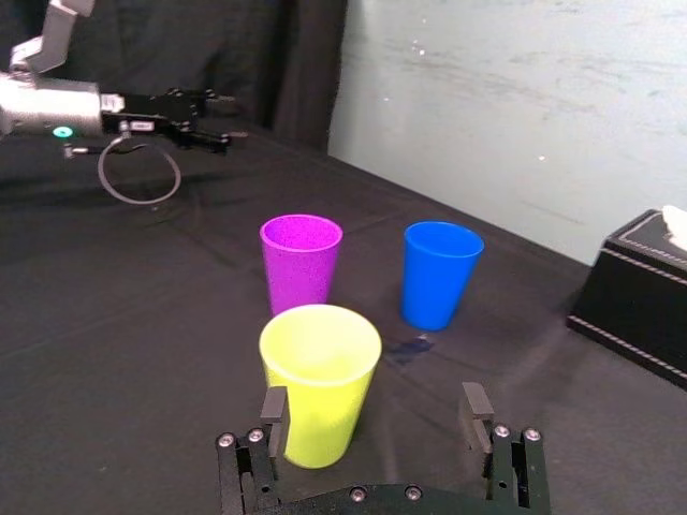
Distance between the blue cup at (x=440, y=274) and the purple cup at (x=302, y=259) please
[a] 17 cm [b] 11 cm [c] 27 cm
Answer: b
Determine whether the black tissue box at (x=644, y=311) is located at a distance greater than 80 cm from the camera.
[a] Yes [b] No
Answer: b
Where along the depth axis is the blue cup at (x=440, y=274), counting from the camera?
[a] 34 cm [b] 19 cm
Answer: a
In the actual world, point (x=374, y=98) is how far from the black tissue box at (x=644, y=311)?
[a] 321 cm [b] 82 cm [c] 635 cm [d] 163 cm
Answer: b
Report the depth value at the purple cup at (x=302, y=259).
[a] 31 cm [b] 11 cm [c] 53 cm [d] 19 cm
Answer: a
Which one is more in the foreground, point (x=590, y=106) or point (x=96, y=239)?
[a] point (x=590, y=106) [b] point (x=96, y=239)
Answer: b
